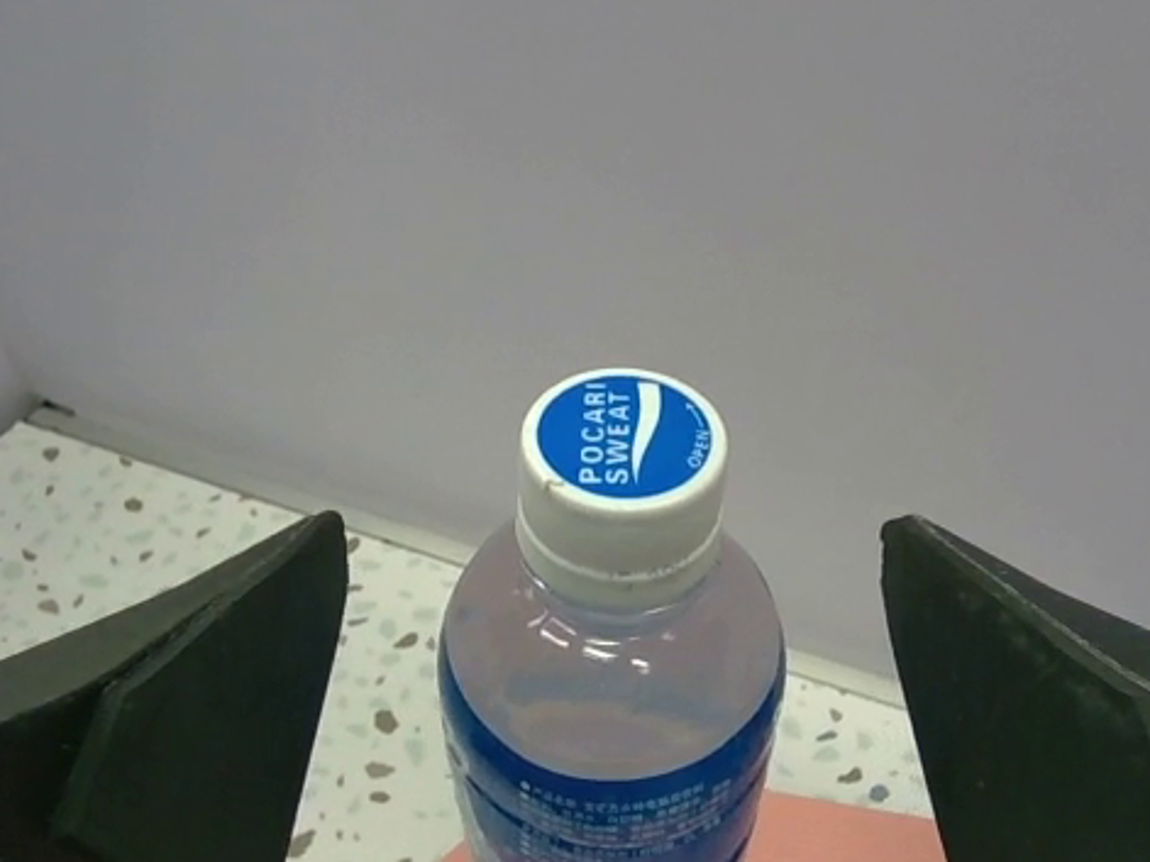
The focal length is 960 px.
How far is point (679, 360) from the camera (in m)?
0.641
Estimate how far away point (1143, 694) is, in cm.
7.8
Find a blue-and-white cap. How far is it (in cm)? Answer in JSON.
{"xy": [618, 445], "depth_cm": 13.3}
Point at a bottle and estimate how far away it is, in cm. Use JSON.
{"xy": [614, 641], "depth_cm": 14.6}
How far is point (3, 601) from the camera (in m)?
0.777
